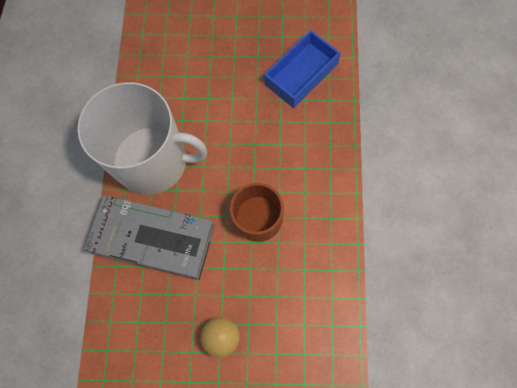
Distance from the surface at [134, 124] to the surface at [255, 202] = 17.0 centimeters
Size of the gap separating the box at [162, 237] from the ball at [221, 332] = 4.7 centimeters
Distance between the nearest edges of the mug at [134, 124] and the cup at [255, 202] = 5.3 centimeters
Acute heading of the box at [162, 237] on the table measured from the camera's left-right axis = 14 deg
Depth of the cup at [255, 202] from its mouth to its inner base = 4.0 centimeters
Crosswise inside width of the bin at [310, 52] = 4.3 centimeters
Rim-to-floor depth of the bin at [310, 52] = 2.1 centimeters
